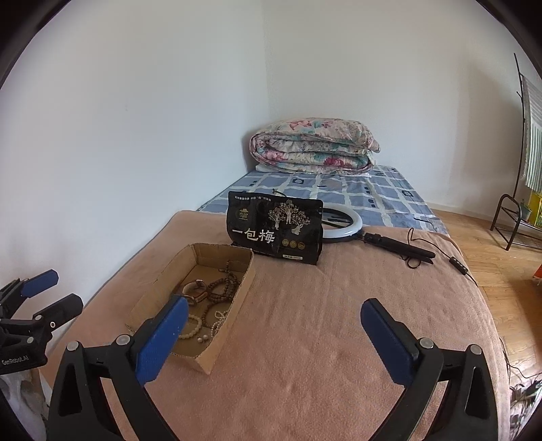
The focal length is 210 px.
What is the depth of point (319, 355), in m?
0.288
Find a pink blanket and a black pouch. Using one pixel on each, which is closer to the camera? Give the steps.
Pink blanket: pixel (298, 371), depth ≈ 26.6 cm
Black pouch: pixel (283, 227), depth ≈ 48.0 cm
Compare the depths: 26.6 < 48.0
Closer: pink blanket
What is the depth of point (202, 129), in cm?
77.9
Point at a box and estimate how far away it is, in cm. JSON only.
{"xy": [198, 261], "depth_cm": 48.9}
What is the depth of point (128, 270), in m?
0.477
